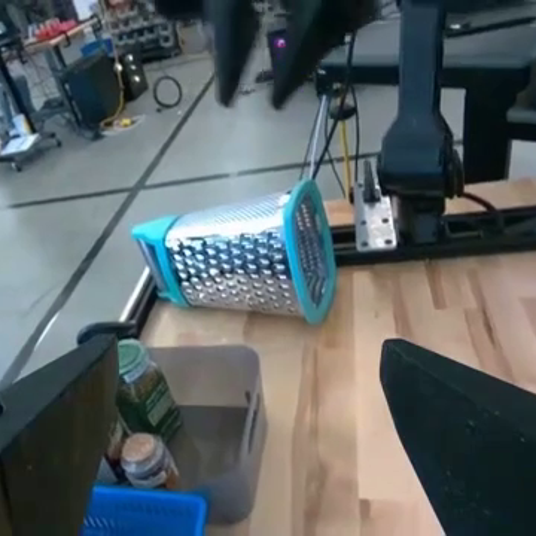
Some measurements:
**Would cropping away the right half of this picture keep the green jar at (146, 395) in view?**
Yes.

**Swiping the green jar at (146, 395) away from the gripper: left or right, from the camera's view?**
Left.

